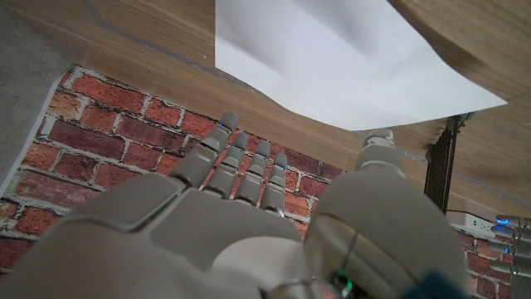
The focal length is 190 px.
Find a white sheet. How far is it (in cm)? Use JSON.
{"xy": [334, 56], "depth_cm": 21.6}
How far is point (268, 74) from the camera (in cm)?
28.6
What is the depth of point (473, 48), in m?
0.162
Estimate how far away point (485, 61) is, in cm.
16.9
